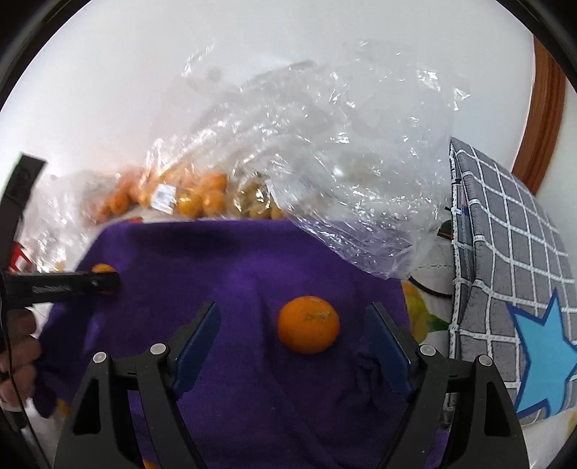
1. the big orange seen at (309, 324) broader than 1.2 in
yes
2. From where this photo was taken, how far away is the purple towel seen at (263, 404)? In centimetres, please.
11.9 cm or so.
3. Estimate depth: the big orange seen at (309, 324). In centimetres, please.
13.3 cm or so.
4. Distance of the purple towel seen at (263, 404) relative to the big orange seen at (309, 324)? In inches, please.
I get 2.5 in.
